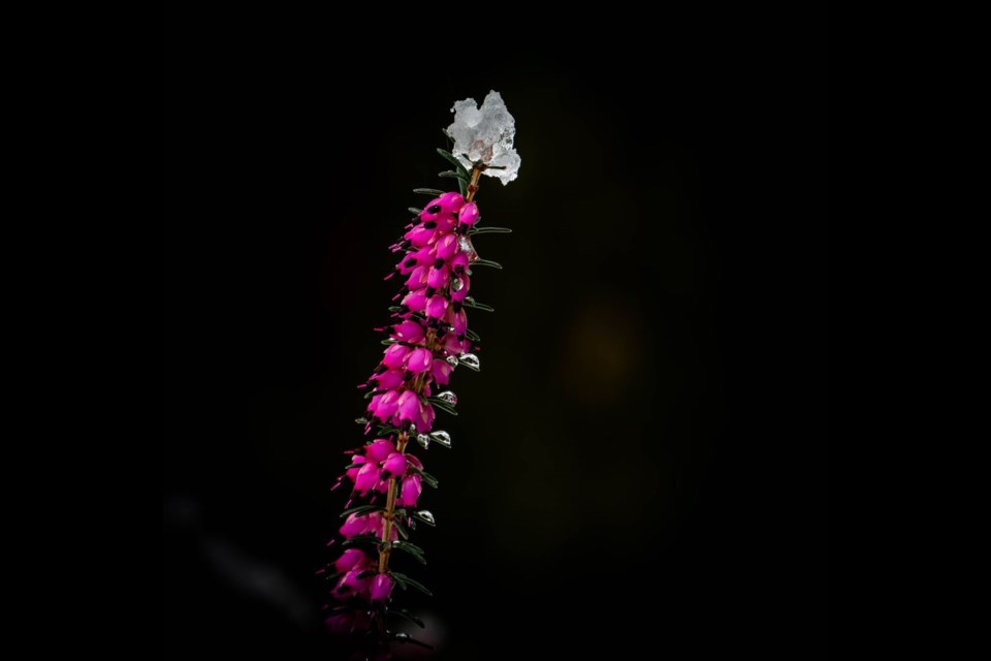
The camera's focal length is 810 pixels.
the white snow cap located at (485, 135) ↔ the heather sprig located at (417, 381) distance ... 44 mm.
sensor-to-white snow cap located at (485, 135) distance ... 139 mm.
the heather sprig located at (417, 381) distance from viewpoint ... 141 mm.
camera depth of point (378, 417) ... 141 mm.
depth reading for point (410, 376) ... 142 mm.
